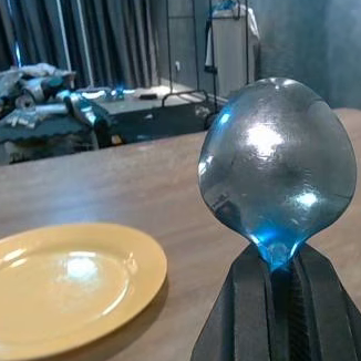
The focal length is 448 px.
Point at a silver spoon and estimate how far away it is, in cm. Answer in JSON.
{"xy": [278, 164], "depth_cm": 11.0}
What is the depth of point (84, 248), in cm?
47.3
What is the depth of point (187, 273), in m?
0.43
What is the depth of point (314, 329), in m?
0.07
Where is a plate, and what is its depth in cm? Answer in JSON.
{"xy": [40, 289], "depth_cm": 40.9}
